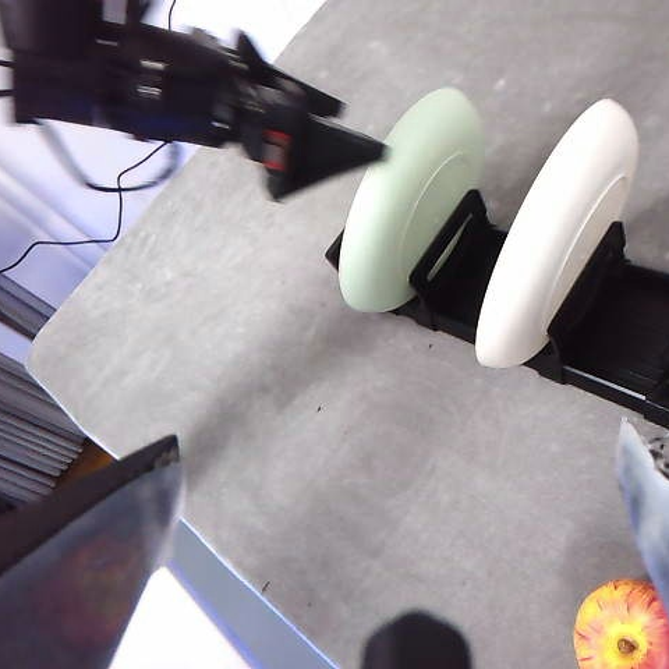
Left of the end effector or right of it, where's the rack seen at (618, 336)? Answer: Right.
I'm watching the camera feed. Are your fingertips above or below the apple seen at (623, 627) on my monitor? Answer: Above.
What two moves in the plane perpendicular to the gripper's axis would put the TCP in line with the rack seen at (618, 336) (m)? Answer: Right: 0.169 m, down: 0.112 m.
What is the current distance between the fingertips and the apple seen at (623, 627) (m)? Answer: Approx. 0.082 m.
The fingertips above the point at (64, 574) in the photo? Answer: Yes.
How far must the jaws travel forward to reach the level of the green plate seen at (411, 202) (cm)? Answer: Approx. 35.4 cm.
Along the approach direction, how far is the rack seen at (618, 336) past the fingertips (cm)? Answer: Approx. 35.0 cm.
